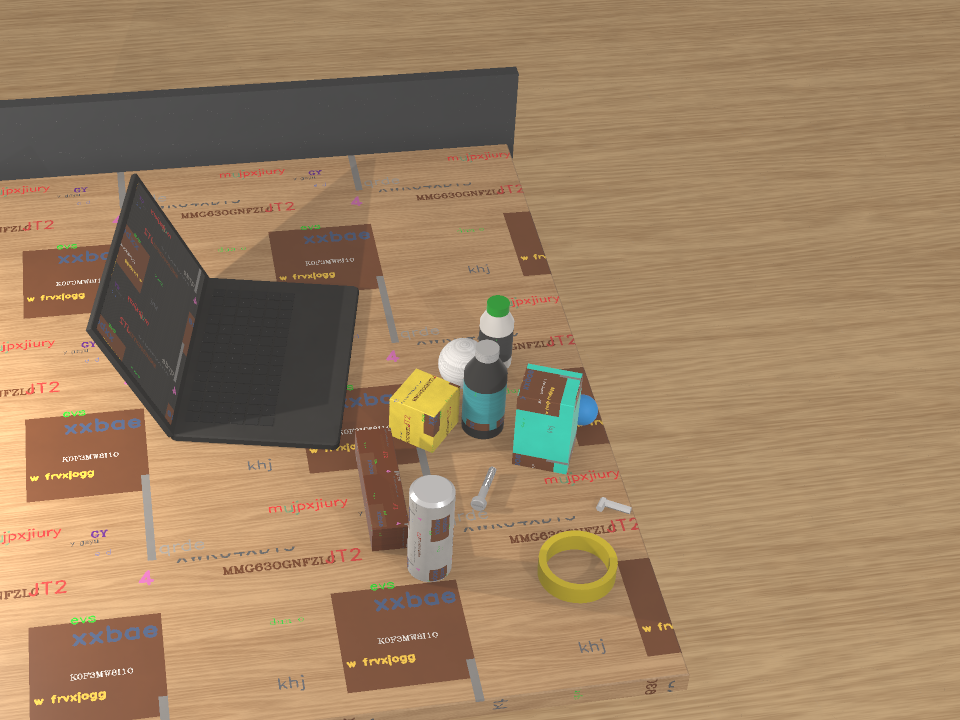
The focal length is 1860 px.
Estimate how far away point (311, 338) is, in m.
2.49
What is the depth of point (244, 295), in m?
2.54
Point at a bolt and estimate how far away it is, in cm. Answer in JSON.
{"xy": [480, 499], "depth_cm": 227.0}
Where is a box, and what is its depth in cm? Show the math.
Pixel: (381, 489)
Opposite edges: (362, 492), (401, 485)
Span in the image = sqrt((401 - 362)^2 + (492 - 485)^2) = 40 px
Actual span ≈ 4.7 cm
Distance from the camera = focal length * actual span / span in the image = 1860 * 4.7 / 40 = 218.6 cm
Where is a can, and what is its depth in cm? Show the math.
Pixel: (430, 528)
Opposite edges: (408, 527), (453, 529)
Span in the image = sqrt((453 - 408)^2 + (529 - 527)^2) = 45 px
Actual span ≈ 5.3 cm
Distance from the camera = focal length * actual span / span in the image = 1860 * 5.3 / 45 = 219.1 cm
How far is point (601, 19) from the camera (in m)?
4.41
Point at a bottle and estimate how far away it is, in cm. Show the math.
Pixel: (484, 392)
Opposite edges: (463, 388), (505, 391)
Span in the image = sqrt((505 - 463)^2 + (391 - 388)^2) = 42 px
Actual span ≈ 5.4 cm
Distance from the camera = focal length * actual span / span in the image = 1860 * 5.4 / 42 = 239.1 cm
